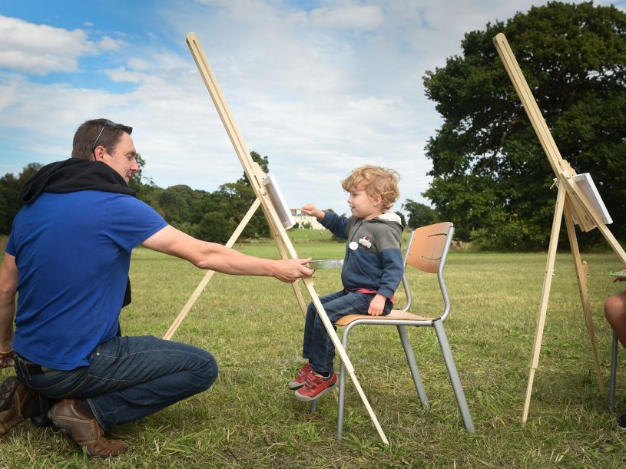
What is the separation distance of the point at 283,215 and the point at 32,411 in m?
1.54

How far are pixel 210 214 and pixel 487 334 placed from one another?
28419 millimetres

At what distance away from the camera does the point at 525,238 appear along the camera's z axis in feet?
82.4

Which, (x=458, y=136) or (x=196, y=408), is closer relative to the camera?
(x=196, y=408)

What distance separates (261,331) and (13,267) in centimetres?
325

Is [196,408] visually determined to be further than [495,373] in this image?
No

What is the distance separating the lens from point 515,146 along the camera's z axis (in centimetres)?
2391

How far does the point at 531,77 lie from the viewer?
23.3 m

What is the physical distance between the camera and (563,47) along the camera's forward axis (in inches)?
910

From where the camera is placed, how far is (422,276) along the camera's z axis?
506 inches

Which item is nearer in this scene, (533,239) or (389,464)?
(389,464)

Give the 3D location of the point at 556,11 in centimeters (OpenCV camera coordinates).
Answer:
(1010, -924, 2398)

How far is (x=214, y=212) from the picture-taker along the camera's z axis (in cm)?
3407

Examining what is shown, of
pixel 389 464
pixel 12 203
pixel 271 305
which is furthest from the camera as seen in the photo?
pixel 12 203

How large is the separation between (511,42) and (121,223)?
23.9 meters

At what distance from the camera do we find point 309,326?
329cm

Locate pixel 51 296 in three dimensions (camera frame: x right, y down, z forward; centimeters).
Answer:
(-111, 27, 255)

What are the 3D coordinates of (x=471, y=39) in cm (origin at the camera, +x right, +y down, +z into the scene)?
(685, -844, 2516)

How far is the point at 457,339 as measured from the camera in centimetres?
546

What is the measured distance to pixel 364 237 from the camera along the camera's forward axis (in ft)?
11.1

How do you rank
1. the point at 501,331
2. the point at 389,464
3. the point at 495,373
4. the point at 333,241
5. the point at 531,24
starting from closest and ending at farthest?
1. the point at 389,464
2. the point at 495,373
3. the point at 501,331
4. the point at 531,24
5. the point at 333,241

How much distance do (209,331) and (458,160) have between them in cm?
2108

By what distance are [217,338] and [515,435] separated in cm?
314
